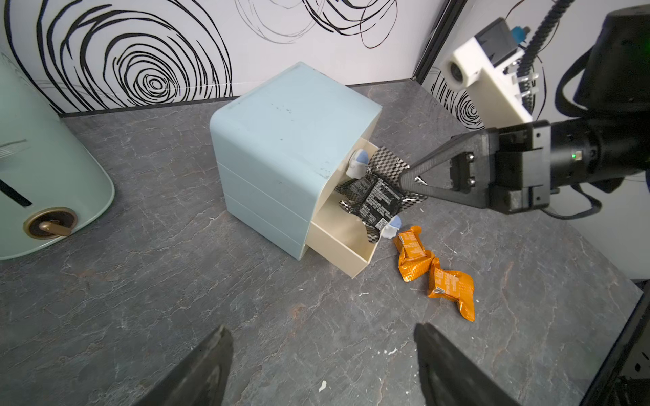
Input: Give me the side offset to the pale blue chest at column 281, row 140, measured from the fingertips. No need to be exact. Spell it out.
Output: Left by four centimetres
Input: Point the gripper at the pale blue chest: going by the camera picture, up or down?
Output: Up
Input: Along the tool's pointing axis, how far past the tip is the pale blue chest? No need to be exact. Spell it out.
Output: Sixteen centimetres
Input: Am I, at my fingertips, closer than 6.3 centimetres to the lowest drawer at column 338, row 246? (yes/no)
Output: No
